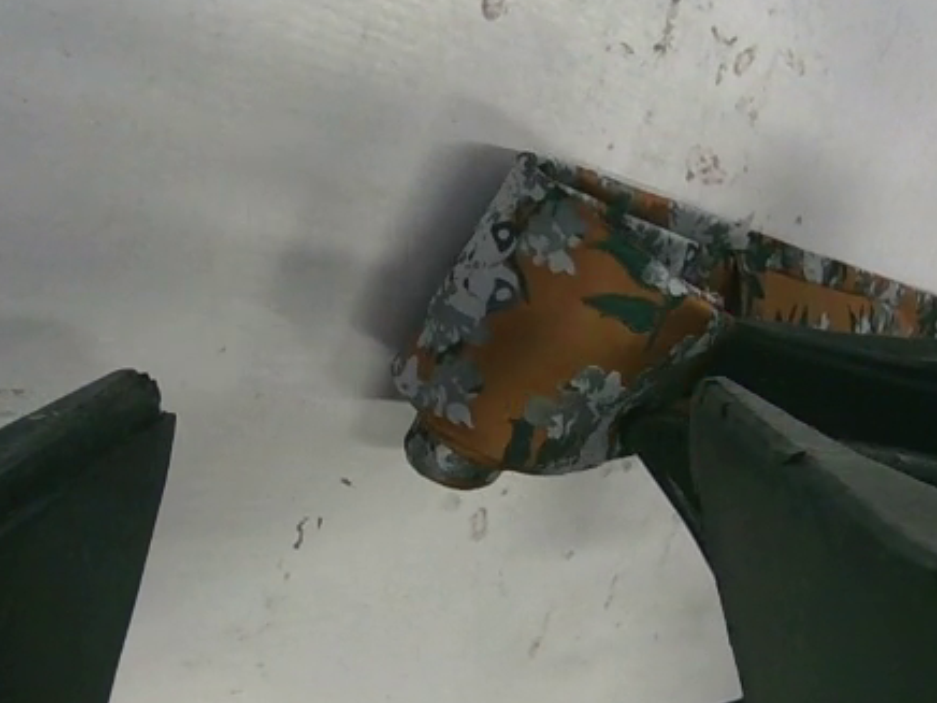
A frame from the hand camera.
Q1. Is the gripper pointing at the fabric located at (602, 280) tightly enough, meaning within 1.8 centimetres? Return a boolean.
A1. false

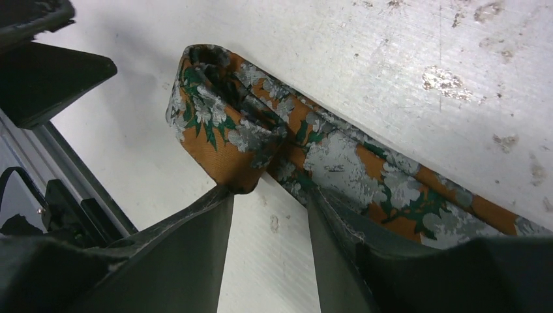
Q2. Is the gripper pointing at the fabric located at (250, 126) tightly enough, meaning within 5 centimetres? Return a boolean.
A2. true

